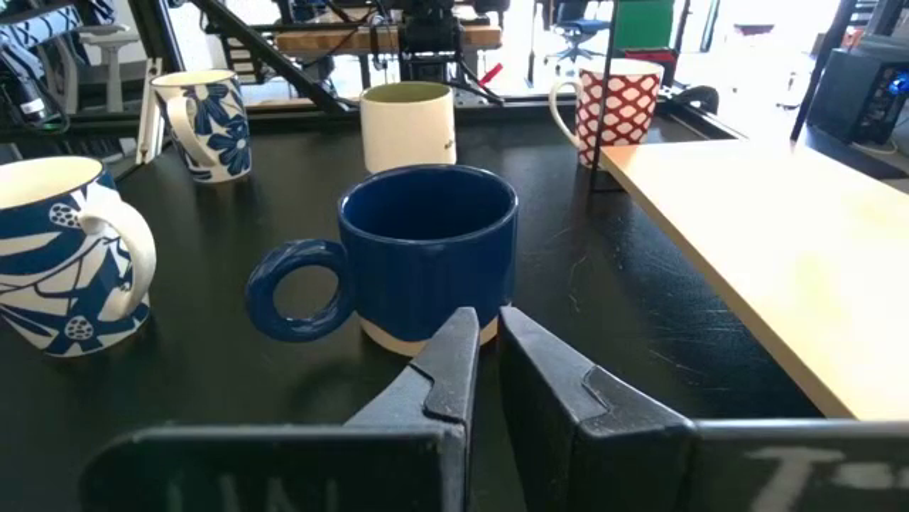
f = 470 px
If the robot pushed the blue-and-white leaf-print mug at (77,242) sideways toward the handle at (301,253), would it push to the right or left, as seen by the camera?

Right

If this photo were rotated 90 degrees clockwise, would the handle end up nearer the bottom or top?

Top

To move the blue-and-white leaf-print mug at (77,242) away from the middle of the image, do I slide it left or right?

Left

